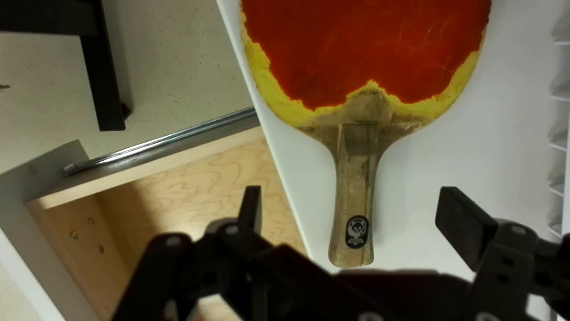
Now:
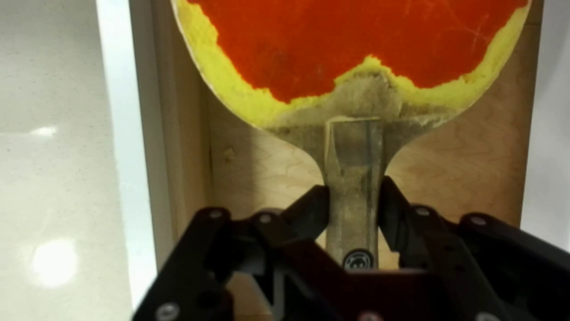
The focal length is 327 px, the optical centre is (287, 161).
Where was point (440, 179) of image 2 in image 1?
hidden
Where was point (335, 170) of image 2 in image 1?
moved
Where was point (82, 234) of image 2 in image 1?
out of view
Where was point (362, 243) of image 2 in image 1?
moved
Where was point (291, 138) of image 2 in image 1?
moved
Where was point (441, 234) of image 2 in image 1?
on the gripper
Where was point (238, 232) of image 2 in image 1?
on the gripper
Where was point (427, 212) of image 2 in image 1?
on the gripper
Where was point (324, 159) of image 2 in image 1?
moved
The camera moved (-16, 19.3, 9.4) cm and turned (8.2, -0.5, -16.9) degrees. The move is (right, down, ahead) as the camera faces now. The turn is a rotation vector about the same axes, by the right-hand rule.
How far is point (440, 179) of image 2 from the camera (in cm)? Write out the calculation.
Same point in image 1: hidden, so can't triangulate
Estimated depth: about 33.8 cm
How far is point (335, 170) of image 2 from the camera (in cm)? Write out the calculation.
Same point in image 1: it moved, so can't triangulate
Estimated depth: about 14.6 cm
